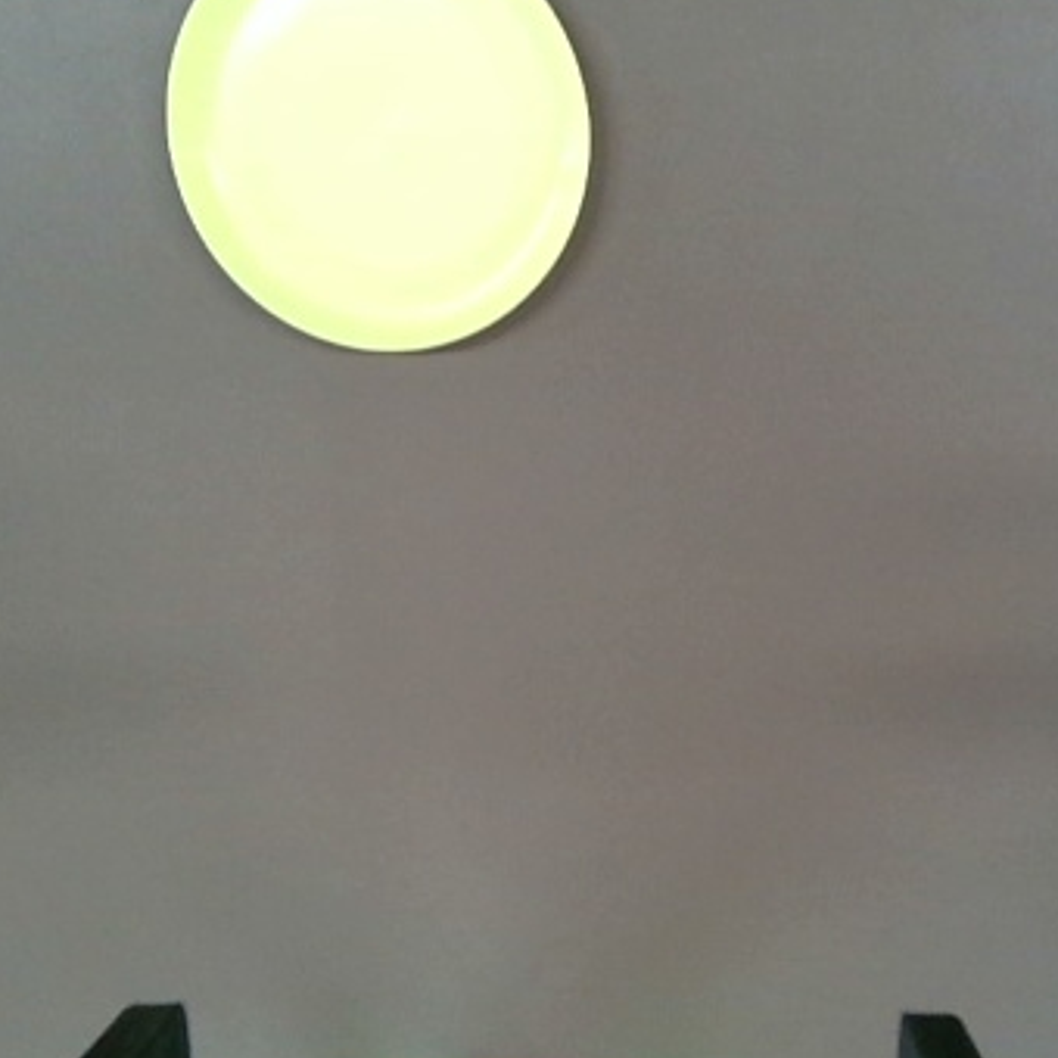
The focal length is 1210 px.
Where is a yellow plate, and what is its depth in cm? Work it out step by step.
Position in the image: (374, 101)
Opposite edges: (169, 126), (589, 126)
Size in the image = 589 - 169 = 420 px
Physical size ~ 18.5 cm
Depth = focal length * physical size / size in the image = 1210 * 18.5 / 420 = 53.3 cm
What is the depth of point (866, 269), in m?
0.563
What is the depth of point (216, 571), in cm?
61.2
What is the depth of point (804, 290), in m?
0.566
